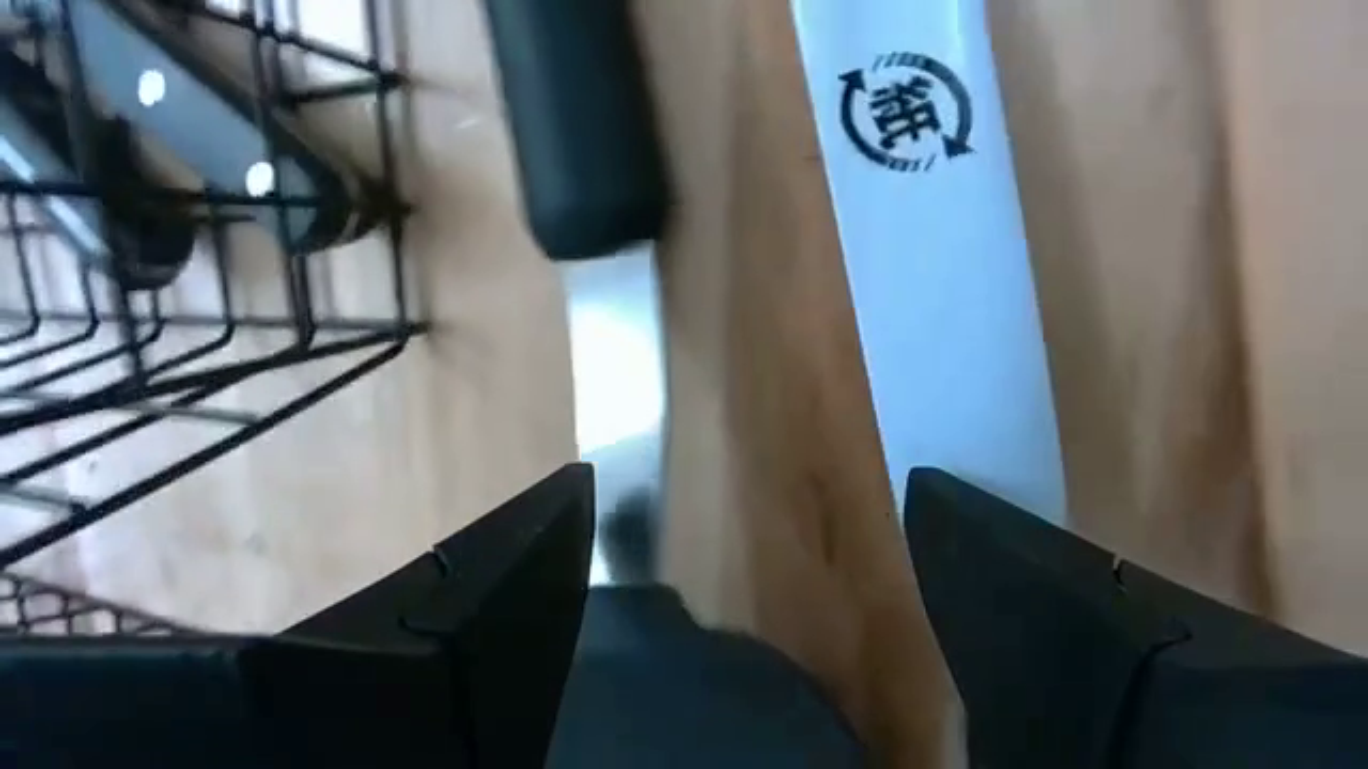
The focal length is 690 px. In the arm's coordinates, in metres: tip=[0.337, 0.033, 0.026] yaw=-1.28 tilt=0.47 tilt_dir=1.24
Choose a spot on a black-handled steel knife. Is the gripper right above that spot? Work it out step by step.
Black-handled steel knife: pixel (187, 105)
Where the gripper would land: (786, 486)
Gap right in the picture ≈ -0.119 m
Gap up in the picture ≈ 0.075 m
Picture right, in the arm's axes = (cos(yaw), sin(yaw)) = (cos(-1.28), sin(-1.28)) = (0.287, -0.958)
Picture up, in the arm's axes = (-sin(yaw), cos(yaw)) = (0.958, 0.287)
Move = gap right × picture right + gap up × picture up = -0.119 × (0.287, -0.958) + 0.075 × (0.958, 0.287) = (0.038, 0.136) m
Goal = tip + move = (0.337, 0.033) + (0.038, 0.136) = (0.375, 0.169) m
Distance to move = √(0.038² + 0.136²) = 0.141 m
Lined up (within 0.02 m)? 0.141 ≥ 0.02, so no
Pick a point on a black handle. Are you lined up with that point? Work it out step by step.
Black handle: pixel (582, 118)
Where the gripper would land: (786, 486)
Gap right in the picture ≈ -0.029 m
Gap up in the picture ≈ 0.064 m
Picture right, in the arm's axes = (cos(yaw), sin(yaw)) = (cos(-1.28), sin(-1.28)) = (0.287, -0.958)
Picture up, in the arm's axes = (-sin(yaw), cos(yaw)) = (0.958, 0.287)
Move = gap right × picture right + gap up × picture up = -0.029 × (0.287, -0.958) + 0.064 × (0.958, 0.287) = (0.053, 0.046) m
Goal = tip + move = (0.337, 0.033) + (0.053, 0.046) = (0.390, 0.079) m
Distance to move = √(0.053² + 0.046²) = 0.070 m
Lined up (within 0.02 m)? 0.070 ≥ 0.02, so no
